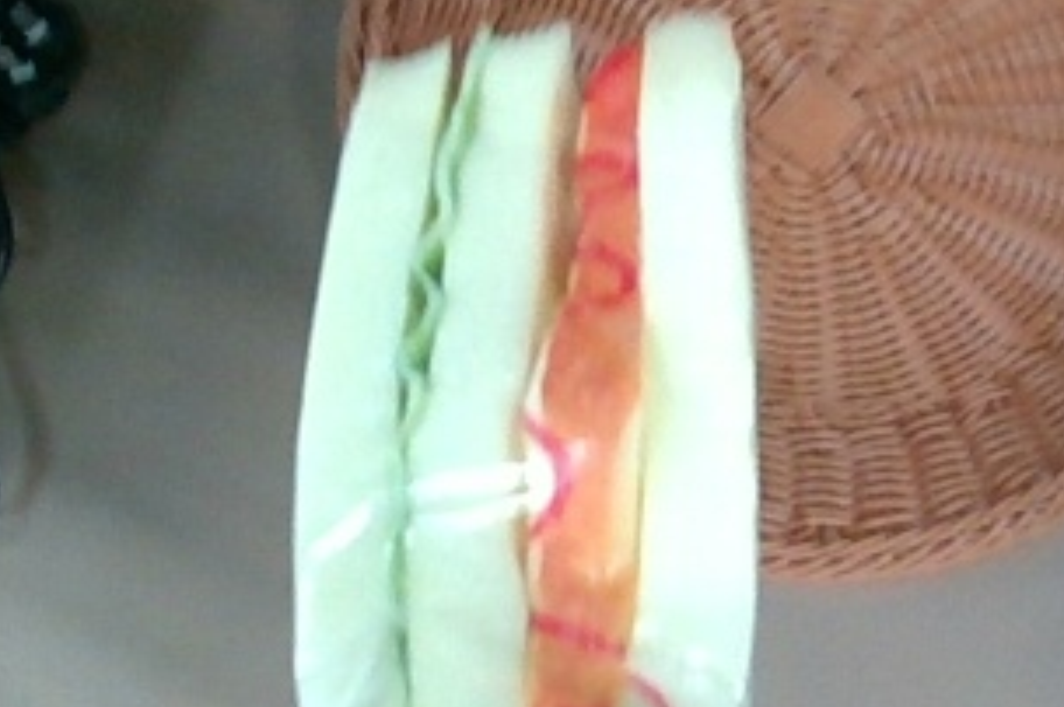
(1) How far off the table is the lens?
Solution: 458 millimetres
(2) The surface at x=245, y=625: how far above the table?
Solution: 0 millimetres
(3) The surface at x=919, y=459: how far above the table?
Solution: 27 millimetres
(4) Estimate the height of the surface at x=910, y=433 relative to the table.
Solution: 16 millimetres
